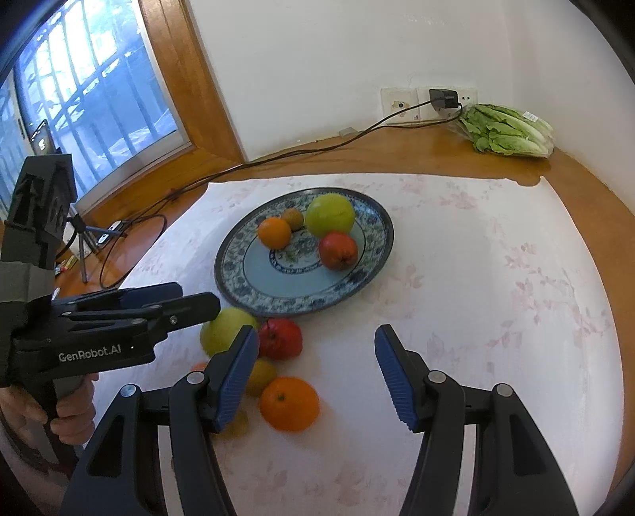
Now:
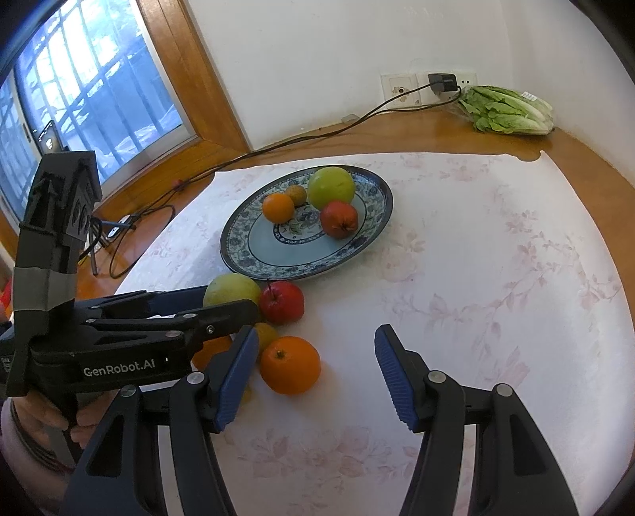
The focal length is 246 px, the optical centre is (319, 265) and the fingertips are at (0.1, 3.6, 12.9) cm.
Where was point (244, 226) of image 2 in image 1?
[239, 249]
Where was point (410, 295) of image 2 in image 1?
[409, 333]
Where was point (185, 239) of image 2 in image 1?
[177, 256]
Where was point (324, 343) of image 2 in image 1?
[322, 381]
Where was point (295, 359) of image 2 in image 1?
[293, 397]
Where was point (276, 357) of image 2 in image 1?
[276, 399]
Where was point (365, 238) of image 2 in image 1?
[364, 273]
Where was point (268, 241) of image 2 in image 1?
[264, 268]
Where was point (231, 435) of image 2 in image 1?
[232, 466]
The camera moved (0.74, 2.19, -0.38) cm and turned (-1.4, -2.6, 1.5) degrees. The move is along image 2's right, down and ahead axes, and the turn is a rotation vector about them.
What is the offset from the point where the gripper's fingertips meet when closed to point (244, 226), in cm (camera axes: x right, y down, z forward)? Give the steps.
Same point in image 1: (239, 249)
Lens distortion: too large to triangulate
Estimated depth ≈ 26.1 cm
Right of the camera ≈ -8.3 cm
Down from the camera ≈ -4.4 cm
Offset = (right, down, depth) - fingertips = (-8.3, -4.4, 26.1) - (0.1, 3.6, 12.9) = (-8.4, -8.0, 13.2) cm
Between the fingers? no
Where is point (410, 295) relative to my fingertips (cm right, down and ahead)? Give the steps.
Same point in image 1: (409, 333)
Lens distortion: too large to triangulate
Estimated depth ≈ 16.0 cm
Right of the camera ≈ 6.3 cm
Down from the camera ≈ 2.1 cm
Offset = (right, down, depth) - fingertips = (6.3, 2.1, 16.0) - (0.1, 3.6, 12.9) = (6.2, -1.5, 3.1) cm
Between the fingers? no
